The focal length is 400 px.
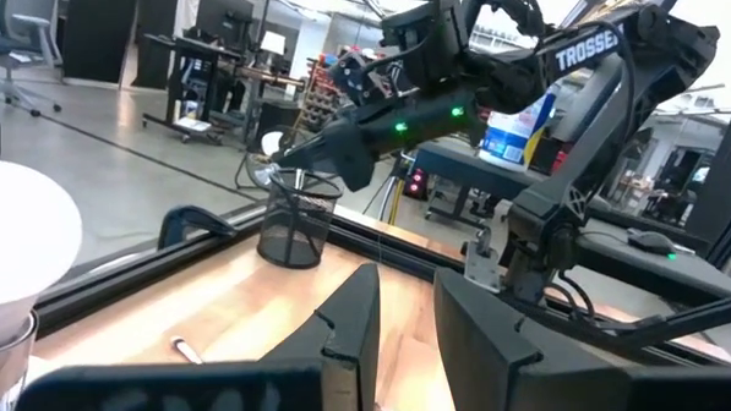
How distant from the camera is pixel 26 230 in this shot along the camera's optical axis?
15.9 cm

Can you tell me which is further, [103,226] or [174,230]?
[103,226]

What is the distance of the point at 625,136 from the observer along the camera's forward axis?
478 mm

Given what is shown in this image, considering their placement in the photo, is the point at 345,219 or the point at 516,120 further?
the point at 516,120

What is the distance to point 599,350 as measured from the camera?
1.629 feet

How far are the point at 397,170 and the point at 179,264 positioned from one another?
65.0 centimetres

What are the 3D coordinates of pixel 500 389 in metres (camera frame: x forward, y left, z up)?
(0.063, -0.022, -0.030)

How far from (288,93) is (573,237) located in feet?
13.505

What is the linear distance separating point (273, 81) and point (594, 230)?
3883mm

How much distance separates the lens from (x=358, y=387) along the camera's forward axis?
0.202 ft

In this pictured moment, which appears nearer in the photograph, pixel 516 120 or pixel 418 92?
pixel 418 92

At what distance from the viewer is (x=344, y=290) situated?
87 millimetres

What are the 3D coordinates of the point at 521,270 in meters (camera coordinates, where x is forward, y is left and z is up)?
(0.523, -0.209, -0.088)

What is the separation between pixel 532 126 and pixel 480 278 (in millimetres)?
400

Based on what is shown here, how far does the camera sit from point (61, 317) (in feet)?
0.972

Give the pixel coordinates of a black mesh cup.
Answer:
(293, 229)

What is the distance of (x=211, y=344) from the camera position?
0.321 meters

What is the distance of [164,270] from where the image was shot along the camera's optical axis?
0.390 m
